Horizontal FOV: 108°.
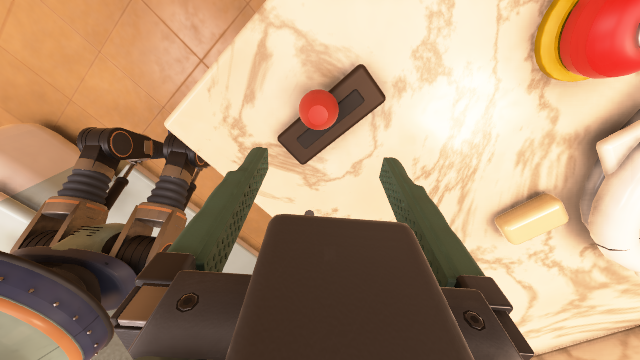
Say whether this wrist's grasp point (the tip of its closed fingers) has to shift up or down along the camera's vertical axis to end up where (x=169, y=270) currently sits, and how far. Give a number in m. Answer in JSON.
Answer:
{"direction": "down", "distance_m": 0.039}

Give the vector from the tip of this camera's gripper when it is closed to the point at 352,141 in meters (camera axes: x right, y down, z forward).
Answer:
(0.038, -0.037, 0.134)

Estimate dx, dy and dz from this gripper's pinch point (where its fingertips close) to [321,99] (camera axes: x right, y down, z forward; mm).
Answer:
(-2, -69, 68)

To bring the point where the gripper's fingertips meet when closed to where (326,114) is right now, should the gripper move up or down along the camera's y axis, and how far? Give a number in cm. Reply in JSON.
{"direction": "up", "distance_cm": 5.4}

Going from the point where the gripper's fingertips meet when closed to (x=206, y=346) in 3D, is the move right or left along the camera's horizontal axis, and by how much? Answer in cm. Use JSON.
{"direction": "left", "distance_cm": 2.6}

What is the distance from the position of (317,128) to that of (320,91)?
0.038 meters

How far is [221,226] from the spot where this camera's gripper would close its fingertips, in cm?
9.2

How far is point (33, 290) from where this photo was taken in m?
0.379

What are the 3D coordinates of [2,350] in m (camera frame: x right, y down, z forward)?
(-0.475, 0.255, 0.351)

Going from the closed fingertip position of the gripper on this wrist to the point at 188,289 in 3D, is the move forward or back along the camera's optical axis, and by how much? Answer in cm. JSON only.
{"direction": "back", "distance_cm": 11.1}

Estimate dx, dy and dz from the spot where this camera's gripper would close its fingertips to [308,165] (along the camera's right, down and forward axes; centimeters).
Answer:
(-1.9, -0.8, 15.2)

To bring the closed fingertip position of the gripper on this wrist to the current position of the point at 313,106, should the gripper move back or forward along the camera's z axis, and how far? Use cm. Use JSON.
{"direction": "forward", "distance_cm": 6.6}

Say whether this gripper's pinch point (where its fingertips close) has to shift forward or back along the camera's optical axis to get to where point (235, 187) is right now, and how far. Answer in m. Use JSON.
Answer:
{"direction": "back", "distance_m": 0.053}

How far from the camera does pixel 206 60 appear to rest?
1068mm

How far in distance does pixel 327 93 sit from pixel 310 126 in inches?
1.50

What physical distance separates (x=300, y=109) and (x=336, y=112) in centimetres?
3.8

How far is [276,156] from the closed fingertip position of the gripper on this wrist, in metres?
0.160

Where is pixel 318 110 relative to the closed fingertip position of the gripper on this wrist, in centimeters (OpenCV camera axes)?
(-0.5, -5.7, 6.7)

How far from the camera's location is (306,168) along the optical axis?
12.69 inches

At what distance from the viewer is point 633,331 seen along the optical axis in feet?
1.600
